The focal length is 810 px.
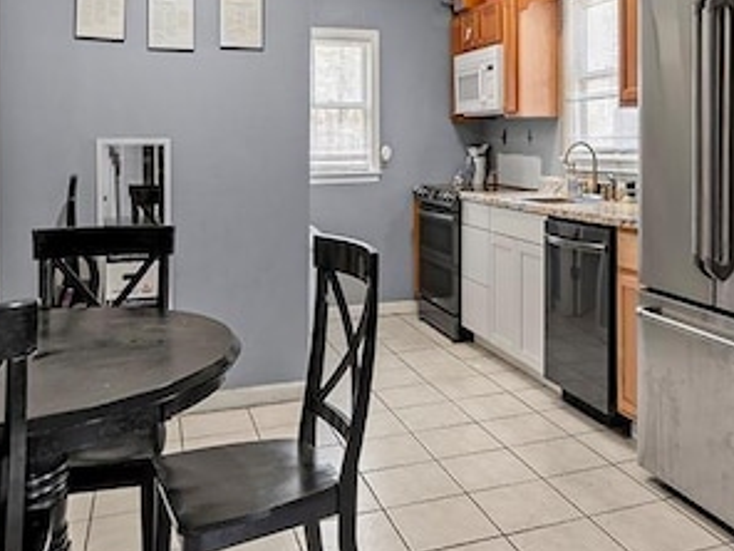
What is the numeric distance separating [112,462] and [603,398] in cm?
224

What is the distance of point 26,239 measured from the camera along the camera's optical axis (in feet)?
12.8

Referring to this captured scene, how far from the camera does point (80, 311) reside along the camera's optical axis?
96.5 inches

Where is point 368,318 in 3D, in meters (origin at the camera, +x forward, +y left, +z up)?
(2.03, -0.01, -0.10)

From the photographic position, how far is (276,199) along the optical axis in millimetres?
4197

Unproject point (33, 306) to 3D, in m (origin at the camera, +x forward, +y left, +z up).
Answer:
(1.35, 0.52, -0.04)

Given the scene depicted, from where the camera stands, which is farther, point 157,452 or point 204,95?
point 204,95

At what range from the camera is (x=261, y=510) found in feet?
6.32

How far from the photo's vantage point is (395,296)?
20.5ft

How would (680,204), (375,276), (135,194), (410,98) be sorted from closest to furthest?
1. (375,276)
2. (680,204)
3. (135,194)
4. (410,98)

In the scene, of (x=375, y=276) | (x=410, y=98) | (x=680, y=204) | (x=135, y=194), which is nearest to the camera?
(x=375, y=276)

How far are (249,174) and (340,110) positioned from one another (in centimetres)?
204

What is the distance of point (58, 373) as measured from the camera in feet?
5.86

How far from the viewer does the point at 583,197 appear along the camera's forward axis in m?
4.83

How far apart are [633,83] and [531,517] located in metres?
2.18

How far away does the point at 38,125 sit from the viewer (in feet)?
12.7

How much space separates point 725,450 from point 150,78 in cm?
302

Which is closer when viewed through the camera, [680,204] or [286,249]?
[680,204]

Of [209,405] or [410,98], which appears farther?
[410,98]

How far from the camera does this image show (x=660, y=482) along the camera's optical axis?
10.2ft

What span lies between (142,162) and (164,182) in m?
0.14

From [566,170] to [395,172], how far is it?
150cm

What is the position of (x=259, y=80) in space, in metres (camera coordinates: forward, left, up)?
(4.09, 0.54, 0.99)
